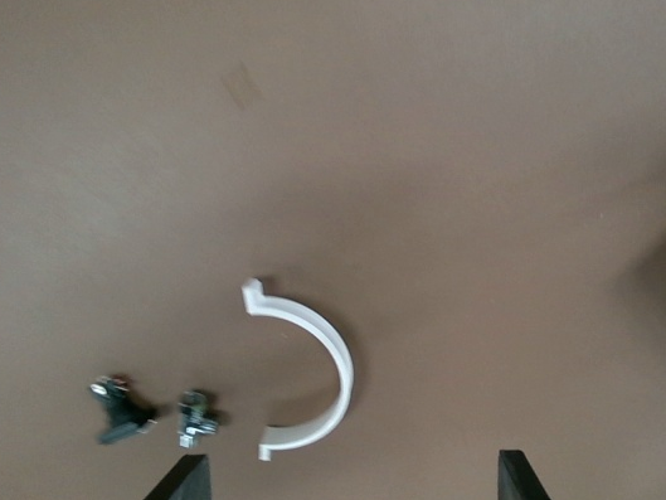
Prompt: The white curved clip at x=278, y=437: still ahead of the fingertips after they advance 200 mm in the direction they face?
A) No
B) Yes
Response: B

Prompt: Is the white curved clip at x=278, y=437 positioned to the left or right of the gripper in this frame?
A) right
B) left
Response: B

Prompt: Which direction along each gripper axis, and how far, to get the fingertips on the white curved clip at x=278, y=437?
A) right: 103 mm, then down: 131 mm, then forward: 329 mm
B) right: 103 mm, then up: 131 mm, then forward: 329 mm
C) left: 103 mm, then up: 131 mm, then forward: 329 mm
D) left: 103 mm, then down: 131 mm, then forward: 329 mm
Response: D

